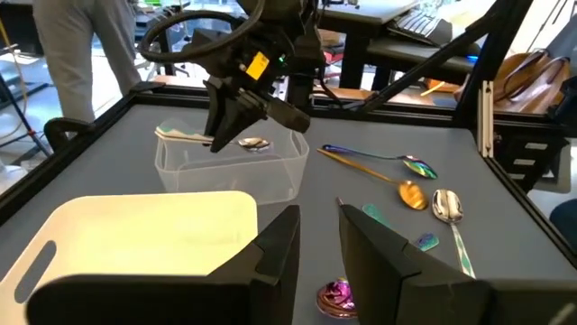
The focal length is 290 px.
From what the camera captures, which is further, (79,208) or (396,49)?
(396,49)

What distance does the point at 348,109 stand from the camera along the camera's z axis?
0.630 m

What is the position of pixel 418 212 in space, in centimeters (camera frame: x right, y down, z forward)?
(18.6, 6.8, 42.3)

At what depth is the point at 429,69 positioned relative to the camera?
56.9 cm

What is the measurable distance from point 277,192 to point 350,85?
0.648 m

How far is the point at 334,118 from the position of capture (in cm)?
63.4

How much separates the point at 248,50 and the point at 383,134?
0.386 m

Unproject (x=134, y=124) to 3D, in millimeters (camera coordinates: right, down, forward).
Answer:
(-305, -81, 566)

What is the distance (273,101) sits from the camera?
31.5 cm

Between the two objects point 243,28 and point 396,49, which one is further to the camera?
point 396,49

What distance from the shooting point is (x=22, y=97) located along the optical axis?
2.313m

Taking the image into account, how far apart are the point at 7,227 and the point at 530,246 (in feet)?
2.193

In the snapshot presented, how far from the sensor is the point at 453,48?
0.546m

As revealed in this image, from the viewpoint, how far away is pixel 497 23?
51.5cm

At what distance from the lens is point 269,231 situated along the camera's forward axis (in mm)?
81

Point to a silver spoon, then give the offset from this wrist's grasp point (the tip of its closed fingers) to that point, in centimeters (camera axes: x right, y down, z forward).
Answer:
(252,143), offset (-7.4, -5.5, 38.3)

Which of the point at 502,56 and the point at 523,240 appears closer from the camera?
the point at 523,240

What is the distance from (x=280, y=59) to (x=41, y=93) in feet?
9.964
